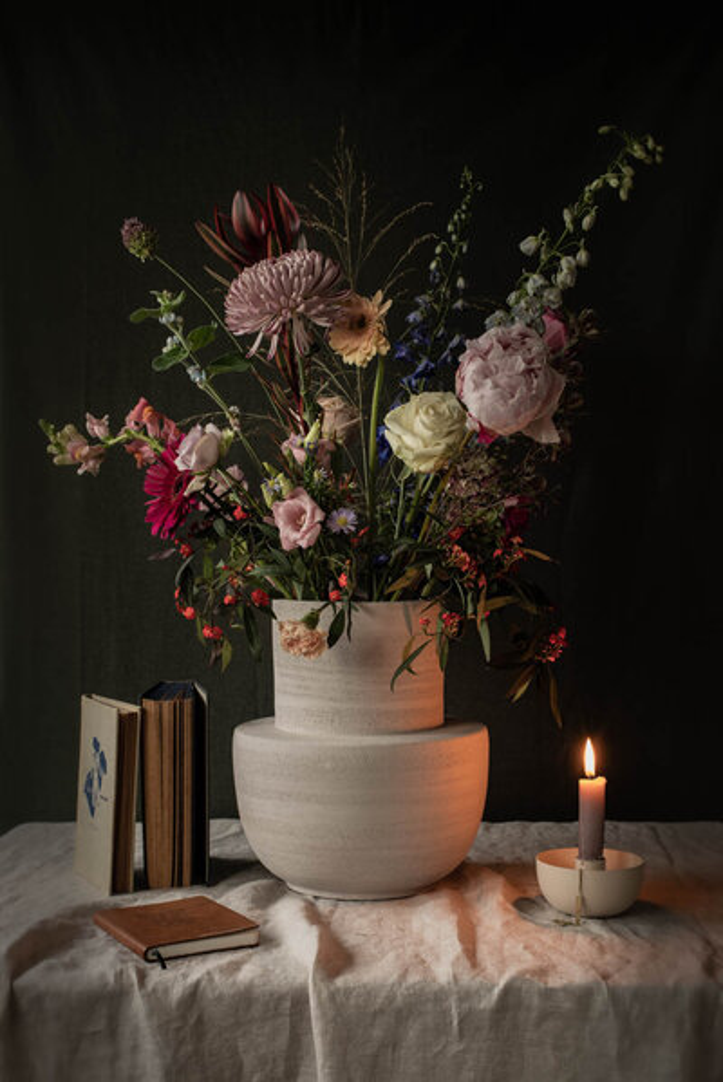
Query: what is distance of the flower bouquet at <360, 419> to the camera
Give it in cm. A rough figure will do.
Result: Around 159 centimetres.
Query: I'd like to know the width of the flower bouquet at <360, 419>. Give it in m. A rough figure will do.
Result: Around 0.55 metres.
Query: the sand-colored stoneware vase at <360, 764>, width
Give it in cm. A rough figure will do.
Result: Around 23 centimetres.
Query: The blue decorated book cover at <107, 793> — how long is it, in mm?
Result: Around 185 millimetres.
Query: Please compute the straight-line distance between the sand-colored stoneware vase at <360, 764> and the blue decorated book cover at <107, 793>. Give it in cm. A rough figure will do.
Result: Around 27 centimetres.
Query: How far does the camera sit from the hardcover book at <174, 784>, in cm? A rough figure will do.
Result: Around 160 centimetres.
